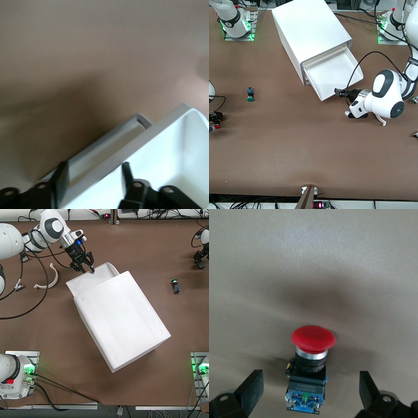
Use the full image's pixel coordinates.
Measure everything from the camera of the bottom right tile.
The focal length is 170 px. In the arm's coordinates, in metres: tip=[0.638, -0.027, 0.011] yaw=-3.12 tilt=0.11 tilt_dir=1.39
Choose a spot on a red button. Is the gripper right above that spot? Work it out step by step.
Red button: at (312, 339)
Spot straight below the gripper: (313, 375)
Offset right in the image ≈ 0.002 m
Offset up in the image ≈ 0.042 m
Image right, in the arm's axes = (cos(yaw), sin(yaw)) = (cos(-3.12), sin(-3.12)) = (-1.000, -0.022)
Image up, in the arm's axes = (-sin(yaw), cos(yaw)) = (0.022, -1.000)
Move = offset right × image right + offset up × image up = 0.002 × (-1.000, -0.022) + 0.042 × (0.022, -1.000) = (-0.001, -0.042) m
Target = tip + move = (0.638, -0.027) + (-0.001, -0.042) = (0.637, -0.069) m
Length of the move = √((-0.001)² + (-0.042)²) = 0.042 m
Lined up (within 0.02 m)? 0.042 ≥ 0.02, so no
